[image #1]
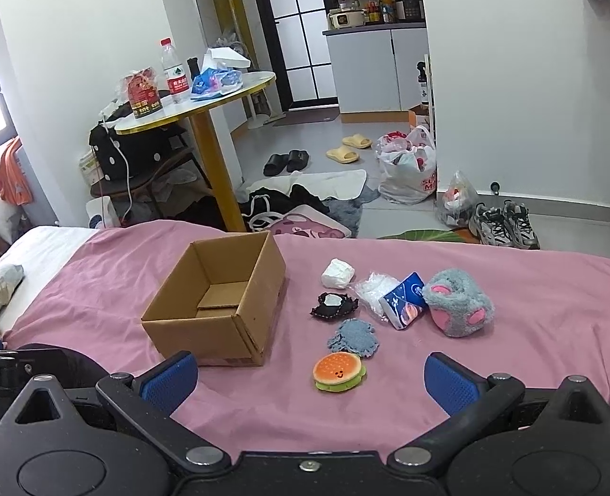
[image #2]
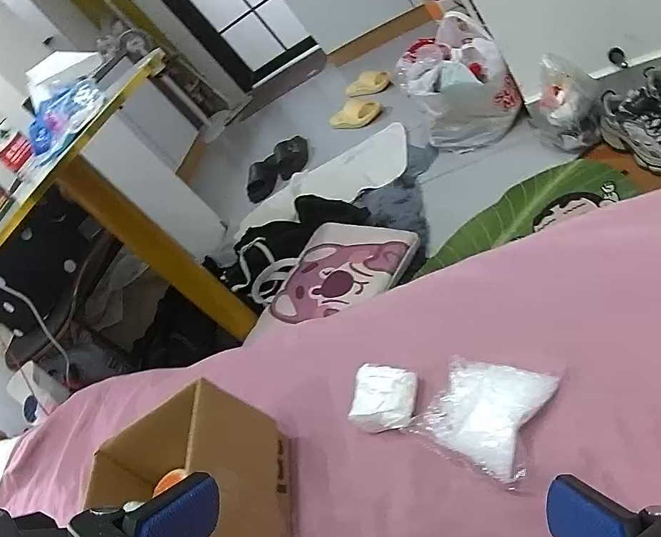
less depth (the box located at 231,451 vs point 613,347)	point 613,347
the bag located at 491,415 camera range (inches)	11.0
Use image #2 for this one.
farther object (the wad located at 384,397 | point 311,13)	point 311,13
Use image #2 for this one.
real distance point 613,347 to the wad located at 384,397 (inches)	6.0
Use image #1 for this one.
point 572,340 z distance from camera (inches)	14.0
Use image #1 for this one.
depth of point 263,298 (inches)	18.8
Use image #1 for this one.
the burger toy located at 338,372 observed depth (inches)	15.5
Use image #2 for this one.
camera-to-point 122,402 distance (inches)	24.1
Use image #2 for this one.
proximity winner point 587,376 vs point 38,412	point 587,376
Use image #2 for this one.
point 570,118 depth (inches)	40.6
